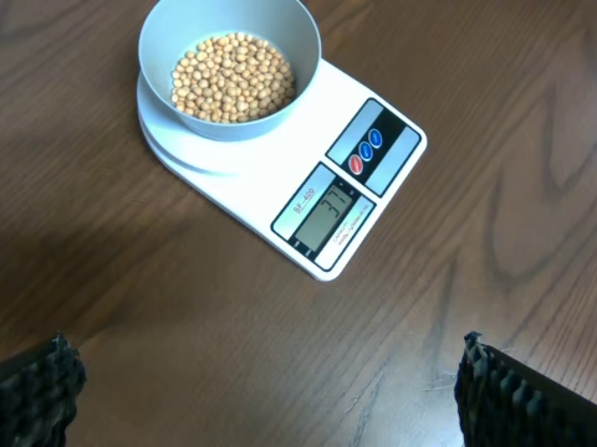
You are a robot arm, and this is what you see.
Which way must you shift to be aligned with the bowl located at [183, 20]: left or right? Left.
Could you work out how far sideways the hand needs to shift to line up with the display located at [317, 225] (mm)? Right by 34mm.
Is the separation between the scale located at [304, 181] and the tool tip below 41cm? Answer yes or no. Yes.
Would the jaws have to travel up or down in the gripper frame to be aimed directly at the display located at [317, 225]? Down.
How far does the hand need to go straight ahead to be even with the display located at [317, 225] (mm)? 201mm.
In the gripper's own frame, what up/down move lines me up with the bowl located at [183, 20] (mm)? Up by 77mm.
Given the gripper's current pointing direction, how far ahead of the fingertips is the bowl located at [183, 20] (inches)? 10.1in.
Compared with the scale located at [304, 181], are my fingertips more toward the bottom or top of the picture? Bottom.
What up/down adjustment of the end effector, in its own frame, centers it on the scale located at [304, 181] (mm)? Down by 35mm.
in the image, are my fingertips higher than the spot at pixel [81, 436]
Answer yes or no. Yes.
